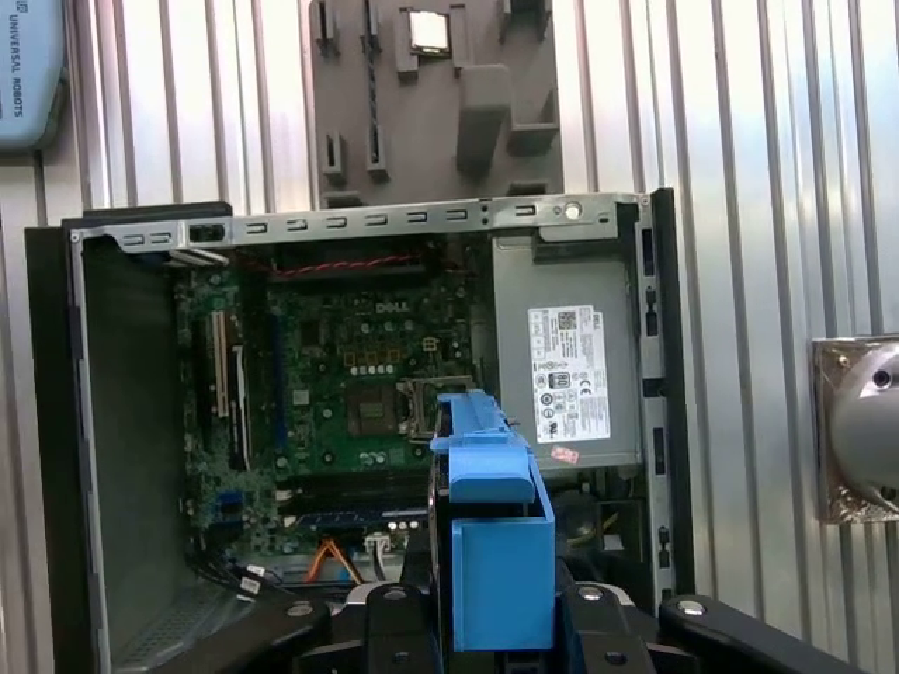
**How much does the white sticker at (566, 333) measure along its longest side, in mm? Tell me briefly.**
around 77 mm

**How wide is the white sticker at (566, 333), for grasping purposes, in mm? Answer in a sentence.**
It measures about 42 mm.

